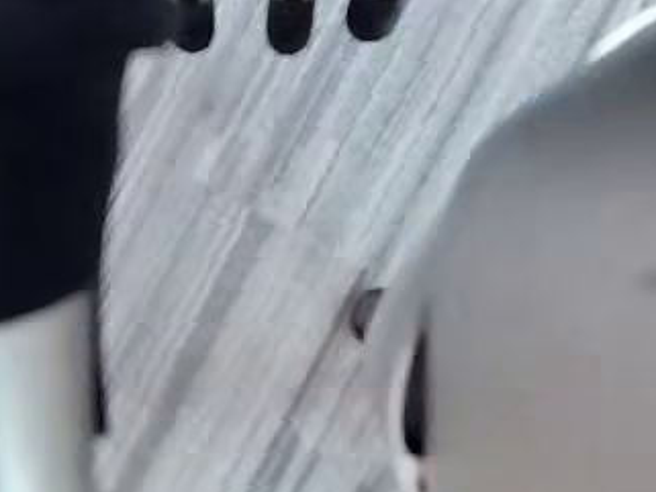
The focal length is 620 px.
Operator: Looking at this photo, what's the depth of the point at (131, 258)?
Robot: 664 mm
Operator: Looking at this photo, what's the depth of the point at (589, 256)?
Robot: 72 mm
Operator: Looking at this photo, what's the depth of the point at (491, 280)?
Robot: 92 mm
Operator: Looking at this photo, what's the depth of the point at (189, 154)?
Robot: 667 mm
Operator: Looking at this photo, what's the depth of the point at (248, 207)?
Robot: 650 mm
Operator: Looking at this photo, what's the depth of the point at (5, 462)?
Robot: 65 mm
